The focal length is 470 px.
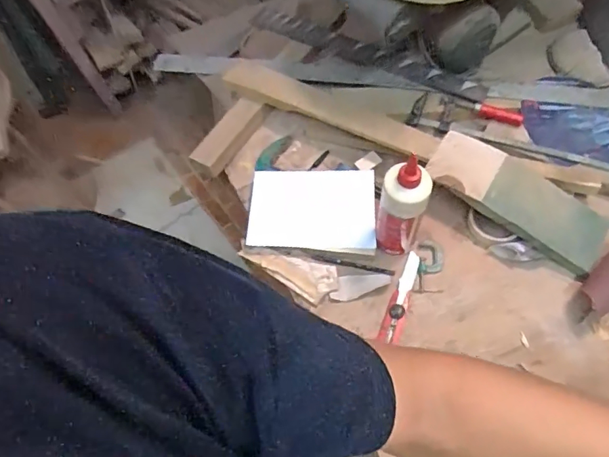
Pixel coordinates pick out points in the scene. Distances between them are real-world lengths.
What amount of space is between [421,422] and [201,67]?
80.9 cm

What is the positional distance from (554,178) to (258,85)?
0.547 meters

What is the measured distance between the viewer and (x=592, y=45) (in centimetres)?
90.4

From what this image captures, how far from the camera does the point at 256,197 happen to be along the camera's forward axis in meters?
0.875

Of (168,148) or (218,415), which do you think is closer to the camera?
(218,415)

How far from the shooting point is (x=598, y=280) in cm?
68.4

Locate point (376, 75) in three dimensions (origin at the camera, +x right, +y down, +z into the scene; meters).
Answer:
(0.139, -0.295, 0.902)

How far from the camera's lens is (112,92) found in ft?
5.268

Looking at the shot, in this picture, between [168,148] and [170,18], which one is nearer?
[170,18]

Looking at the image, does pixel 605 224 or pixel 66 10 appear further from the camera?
pixel 66 10

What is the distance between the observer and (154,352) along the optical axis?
19.5 cm

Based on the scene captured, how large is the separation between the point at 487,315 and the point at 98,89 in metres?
1.445

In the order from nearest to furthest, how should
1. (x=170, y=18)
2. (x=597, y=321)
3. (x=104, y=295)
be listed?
1. (x=104, y=295)
2. (x=597, y=321)
3. (x=170, y=18)

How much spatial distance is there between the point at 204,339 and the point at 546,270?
68.1cm

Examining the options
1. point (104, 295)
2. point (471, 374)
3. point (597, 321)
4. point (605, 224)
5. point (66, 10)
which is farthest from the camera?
point (66, 10)

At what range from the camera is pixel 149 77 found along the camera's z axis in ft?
5.050

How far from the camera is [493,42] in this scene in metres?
0.965

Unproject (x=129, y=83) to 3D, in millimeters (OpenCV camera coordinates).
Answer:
(-568, -473, 1562)

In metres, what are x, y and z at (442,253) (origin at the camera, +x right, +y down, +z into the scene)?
(0.231, 0.042, 0.775)

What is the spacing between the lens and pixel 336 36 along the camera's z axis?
938 mm

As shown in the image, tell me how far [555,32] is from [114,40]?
3.851 ft

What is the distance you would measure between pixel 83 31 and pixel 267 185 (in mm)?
942

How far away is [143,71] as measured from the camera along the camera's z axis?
1523 millimetres
